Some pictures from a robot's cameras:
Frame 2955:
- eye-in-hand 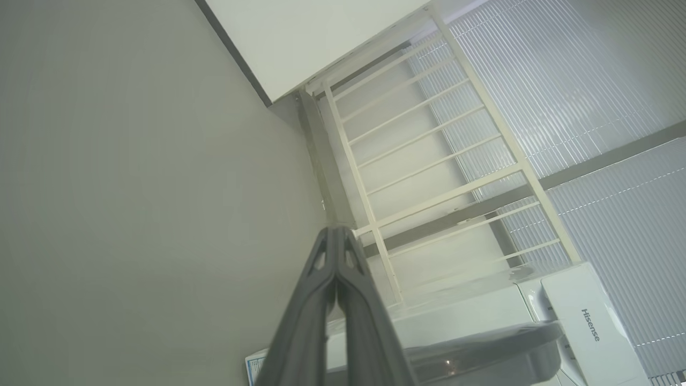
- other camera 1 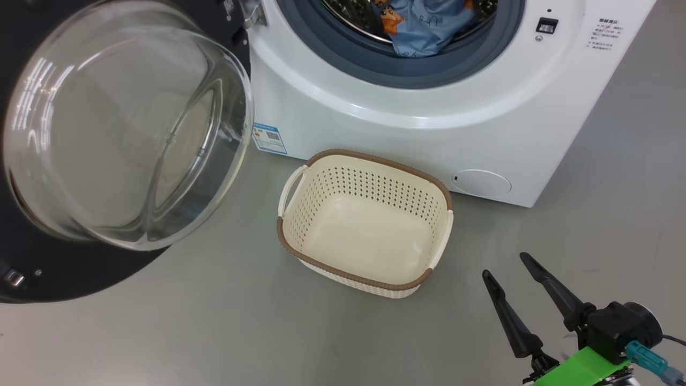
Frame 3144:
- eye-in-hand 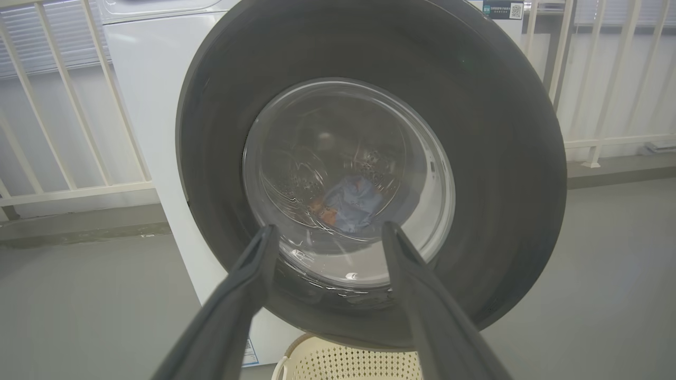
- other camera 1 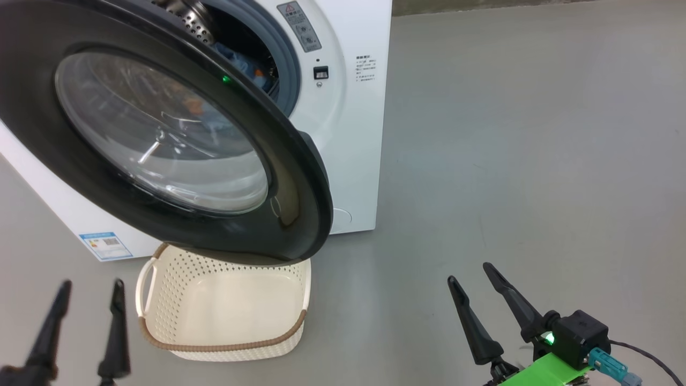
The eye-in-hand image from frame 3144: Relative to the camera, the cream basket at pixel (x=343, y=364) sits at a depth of 53.9 cm.
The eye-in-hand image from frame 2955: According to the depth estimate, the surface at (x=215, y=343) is 61.9 cm from the camera.
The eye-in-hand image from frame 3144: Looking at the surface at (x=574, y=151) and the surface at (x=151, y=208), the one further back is the surface at (x=574, y=151).
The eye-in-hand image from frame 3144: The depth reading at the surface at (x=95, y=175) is 98.6 cm.
